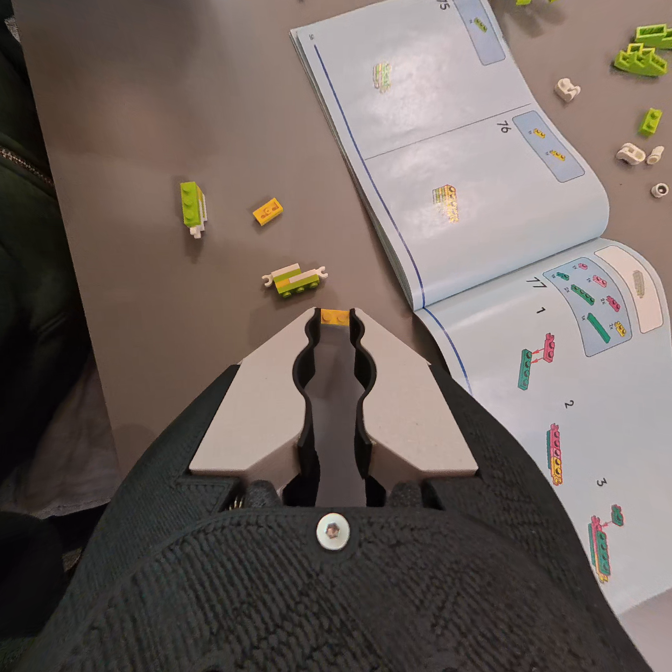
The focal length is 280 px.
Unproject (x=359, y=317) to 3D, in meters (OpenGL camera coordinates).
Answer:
(0.010, 0.008, -0.123)

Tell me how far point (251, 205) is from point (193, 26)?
12.6 cm

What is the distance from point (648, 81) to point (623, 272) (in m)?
0.14

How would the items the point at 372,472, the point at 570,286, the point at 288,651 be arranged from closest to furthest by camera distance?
the point at 288,651, the point at 372,472, the point at 570,286

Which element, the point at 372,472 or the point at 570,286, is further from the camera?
the point at 570,286

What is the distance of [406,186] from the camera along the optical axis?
16.8 cm

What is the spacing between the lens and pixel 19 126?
0.18 metres

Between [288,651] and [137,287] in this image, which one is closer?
[288,651]

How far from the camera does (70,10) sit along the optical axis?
17.8cm

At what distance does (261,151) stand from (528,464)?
20.0 cm

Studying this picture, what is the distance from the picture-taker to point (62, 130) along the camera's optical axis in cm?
17.0

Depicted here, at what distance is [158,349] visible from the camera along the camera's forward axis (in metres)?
0.16

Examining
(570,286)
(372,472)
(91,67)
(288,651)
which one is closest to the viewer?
(288,651)

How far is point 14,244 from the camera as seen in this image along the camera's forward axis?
17.7 centimetres

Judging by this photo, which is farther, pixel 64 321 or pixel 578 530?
pixel 64 321

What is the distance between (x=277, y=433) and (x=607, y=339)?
18.4 centimetres

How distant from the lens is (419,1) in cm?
18.5

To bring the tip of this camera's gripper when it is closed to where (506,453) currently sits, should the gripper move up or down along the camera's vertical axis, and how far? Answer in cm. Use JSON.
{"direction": "down", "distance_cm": 4.2}

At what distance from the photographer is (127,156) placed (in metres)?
0.17

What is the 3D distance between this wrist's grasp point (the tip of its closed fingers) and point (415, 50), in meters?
0.18

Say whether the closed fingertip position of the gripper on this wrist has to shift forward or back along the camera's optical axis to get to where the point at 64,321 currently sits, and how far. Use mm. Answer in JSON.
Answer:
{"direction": "forward", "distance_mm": 49}

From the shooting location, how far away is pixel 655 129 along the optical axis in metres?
0.18

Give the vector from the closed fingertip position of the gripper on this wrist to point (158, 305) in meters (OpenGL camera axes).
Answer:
(-0.101, 0.004, -0.008)

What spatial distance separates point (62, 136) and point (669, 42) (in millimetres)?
389

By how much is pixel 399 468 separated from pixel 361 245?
13.4 cm

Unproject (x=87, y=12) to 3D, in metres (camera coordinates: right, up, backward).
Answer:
(-0.157, 0.205, -0.178)

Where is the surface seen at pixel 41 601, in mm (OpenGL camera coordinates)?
(-149, -134, -142)
